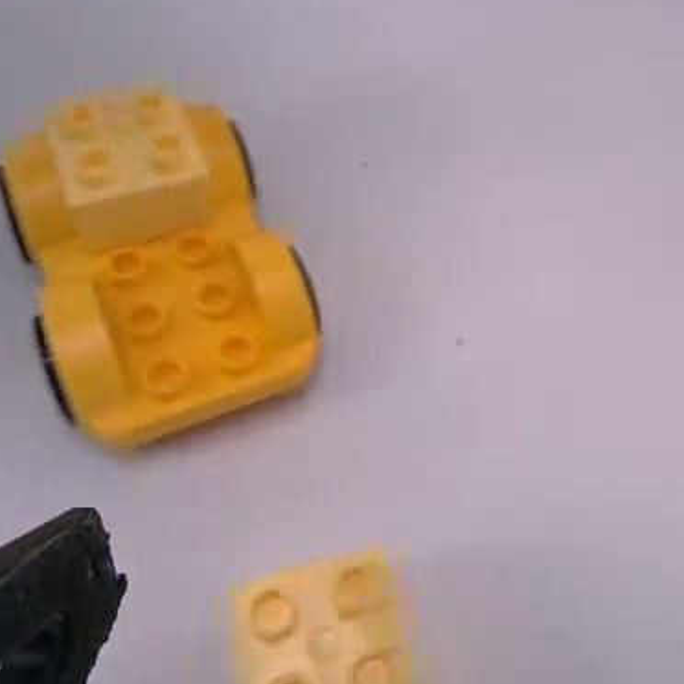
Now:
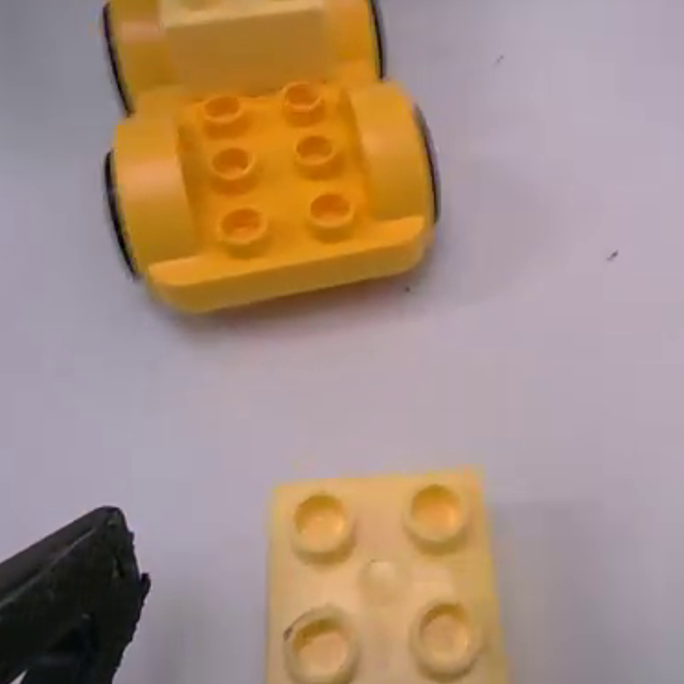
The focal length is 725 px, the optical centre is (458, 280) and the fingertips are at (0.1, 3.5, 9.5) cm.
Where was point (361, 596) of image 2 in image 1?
[310, 659]
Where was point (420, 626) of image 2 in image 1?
[355, 675]
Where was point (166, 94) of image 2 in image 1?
[68, 250]
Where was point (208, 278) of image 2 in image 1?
[143, 421]
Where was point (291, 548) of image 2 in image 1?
[251, 634]
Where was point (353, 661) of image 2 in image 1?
out of view
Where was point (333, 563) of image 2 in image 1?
[284, 638]
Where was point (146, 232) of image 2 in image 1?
[84, 390]
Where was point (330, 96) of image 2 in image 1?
[217, 242]
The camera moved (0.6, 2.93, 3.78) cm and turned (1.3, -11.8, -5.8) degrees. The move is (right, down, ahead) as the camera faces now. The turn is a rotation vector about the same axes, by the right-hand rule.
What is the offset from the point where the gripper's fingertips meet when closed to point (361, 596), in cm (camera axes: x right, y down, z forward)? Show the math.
Match in image 1: (310, 659)
Lens distortion: small
With the camera's turn undone = (310, 659) rotated by (-1.3, 11.8, 5.8) degrees = (423, 661)
Shift in y = 661 - 596 = 65 px
Pixels from centre = 661 - 280 = 381 px
Depth = (focal length × move down - pixels from centre × move ahead) / shift = (725 × 2.93 - 381 × 3.78) / 65 = (2124.25 - 1440.18) / 65 = 684.07 / 65 = 10.5 cm
Right of the camera = (x - centre x) × depth / focal length = (361 - 458) × 10.5 / 725 = -1.4 cm
Down from the camera = (y - centre y) × depth / focal length = (596 - 280) × 10.5 / 725 = 4.6 cm
Offset = (right, down, depth) - fingertips = (-1.4, 4.6, 10.5) - (0.1, 3.5, 9.5) = (-1.5, 1.1, 1.0) cm
Between the fingers? maybe
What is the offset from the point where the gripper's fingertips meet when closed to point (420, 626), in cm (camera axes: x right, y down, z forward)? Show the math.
Match in image 1: (355, 675)
Lens distortion: small
With the camera's turn undone = (355, 675) rotated by (-1.3, 11.8, 5.8) degrees = (464, 686)
Shift in y = 686 - 626 = 60 px
Pixels from centre = 686 - 280 = 406 px
Depth = (focal length × move down - pixels from centre × move ahead) / shift = (725 × 2.93 - 406 × 3.78) / 60 = (2124.25 - 1534.68) / 60 = 589.57 / 60 = 9.8 cm
Right of the camera = (x - centre x) × depth / focal length = (420 - 458) × 9.8 / 725 = -0.5 cm
Down from the camera = (y - centre y) × depth / focal length = (626 - 280) × 9.8 / 725 = 4.7 cm
Offset = (right, down, depth) - fingertips = (-0.5, 4.7, 9.8) - (0.1, 3.5, 9.5) = (-0.6, 1.2, 0.3) cm
Between the fingers? maybe
